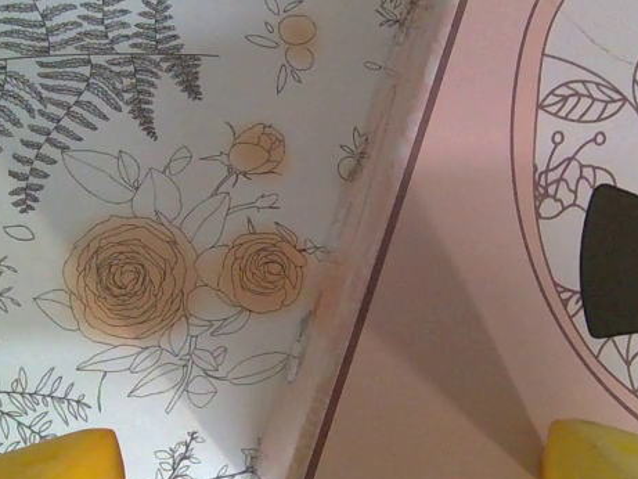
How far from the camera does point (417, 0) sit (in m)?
0.193

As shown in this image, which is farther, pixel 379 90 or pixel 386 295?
pixel 379 90

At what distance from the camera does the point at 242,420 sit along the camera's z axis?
6.60 inches

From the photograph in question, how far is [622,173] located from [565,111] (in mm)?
15

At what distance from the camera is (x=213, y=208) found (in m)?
0.174

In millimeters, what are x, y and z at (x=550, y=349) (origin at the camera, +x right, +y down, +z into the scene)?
(39, 19, 89)

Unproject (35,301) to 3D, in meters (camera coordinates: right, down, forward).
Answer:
(-0.087, 0.019, 0.163)

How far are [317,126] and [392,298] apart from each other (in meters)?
0.107

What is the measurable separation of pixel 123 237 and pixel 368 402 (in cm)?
11.2

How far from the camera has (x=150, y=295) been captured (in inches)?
6.62

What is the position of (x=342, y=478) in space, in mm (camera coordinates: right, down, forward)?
(4, 37, 83)

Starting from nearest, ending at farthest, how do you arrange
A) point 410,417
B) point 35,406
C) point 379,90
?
1. point 410,417
2. point 35,406
3. point 379,90

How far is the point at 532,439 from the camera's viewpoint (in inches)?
3.48

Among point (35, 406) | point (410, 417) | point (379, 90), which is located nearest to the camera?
point (410, 417)

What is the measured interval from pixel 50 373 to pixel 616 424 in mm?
151

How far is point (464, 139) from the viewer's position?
0.300 feet

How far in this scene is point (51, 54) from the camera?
173 mm

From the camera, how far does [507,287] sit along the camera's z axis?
0.090m

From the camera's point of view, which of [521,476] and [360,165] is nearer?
[521,476]

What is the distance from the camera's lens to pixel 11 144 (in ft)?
0.551

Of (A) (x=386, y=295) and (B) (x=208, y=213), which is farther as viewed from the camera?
(B) (x=208, y=213)

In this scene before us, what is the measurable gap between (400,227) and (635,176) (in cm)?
4.4

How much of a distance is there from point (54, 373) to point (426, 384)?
12.5cm
